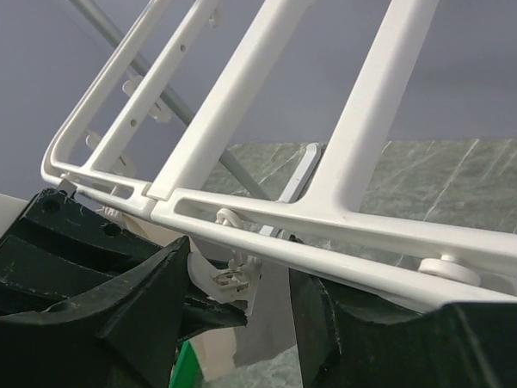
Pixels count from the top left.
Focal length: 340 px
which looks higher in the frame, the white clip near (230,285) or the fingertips the fingertips
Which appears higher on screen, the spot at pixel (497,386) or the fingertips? the fingertips
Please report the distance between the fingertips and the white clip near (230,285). 2 cm
